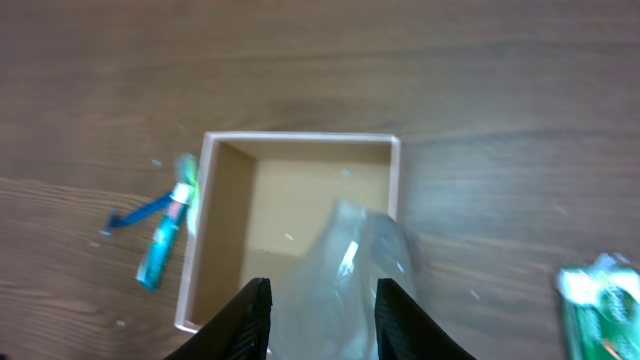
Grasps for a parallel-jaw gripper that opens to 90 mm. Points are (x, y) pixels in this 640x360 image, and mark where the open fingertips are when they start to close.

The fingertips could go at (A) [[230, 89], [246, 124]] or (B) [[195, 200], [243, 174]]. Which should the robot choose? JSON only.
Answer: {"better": "B", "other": "misses"}

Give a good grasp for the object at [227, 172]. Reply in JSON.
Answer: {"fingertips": [[262, 169], [274, 121]]}

